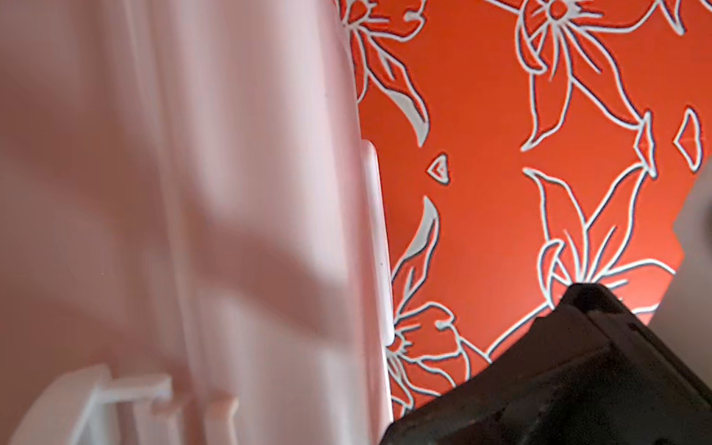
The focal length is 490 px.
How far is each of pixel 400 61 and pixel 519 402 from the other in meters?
0.648

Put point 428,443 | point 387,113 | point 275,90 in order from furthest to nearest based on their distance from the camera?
point 387,113 → point 428,443 → point 275,90

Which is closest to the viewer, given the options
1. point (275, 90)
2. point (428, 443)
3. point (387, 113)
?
point (275, 90)

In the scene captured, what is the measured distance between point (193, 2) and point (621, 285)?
2.605 feet

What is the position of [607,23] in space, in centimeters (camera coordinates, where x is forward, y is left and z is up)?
(71.8, -36.4, 27.1)

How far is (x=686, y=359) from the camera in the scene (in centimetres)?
15.6

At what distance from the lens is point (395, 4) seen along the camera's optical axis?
741 mm

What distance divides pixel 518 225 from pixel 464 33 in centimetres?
28.0

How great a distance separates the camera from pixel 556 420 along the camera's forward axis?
17.1 cm

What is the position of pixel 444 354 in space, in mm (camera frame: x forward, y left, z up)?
(767, -135, -188)

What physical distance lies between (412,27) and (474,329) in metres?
0.438

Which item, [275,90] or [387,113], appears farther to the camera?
[387,113]

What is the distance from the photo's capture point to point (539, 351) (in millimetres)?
162

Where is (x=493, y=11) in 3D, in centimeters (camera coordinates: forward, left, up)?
(73.0, -20.4, 29.3)

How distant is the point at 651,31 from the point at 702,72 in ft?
0.297

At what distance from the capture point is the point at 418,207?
75.7 cm

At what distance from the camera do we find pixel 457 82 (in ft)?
2.429

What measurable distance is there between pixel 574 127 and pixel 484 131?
0.129 meters

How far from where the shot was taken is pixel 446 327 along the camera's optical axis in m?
0.765

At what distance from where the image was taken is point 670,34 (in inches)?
28.08

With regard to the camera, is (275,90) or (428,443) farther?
(428,443)

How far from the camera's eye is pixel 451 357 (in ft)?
2.515
